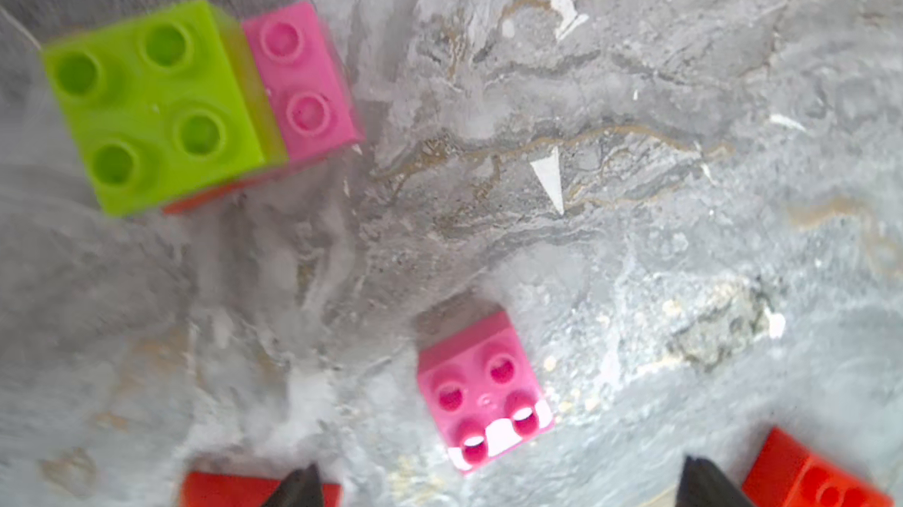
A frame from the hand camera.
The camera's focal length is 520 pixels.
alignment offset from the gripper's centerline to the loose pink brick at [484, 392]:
left: 5 millimetres, down: 26 millimetres
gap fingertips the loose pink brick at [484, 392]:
53 millimetres
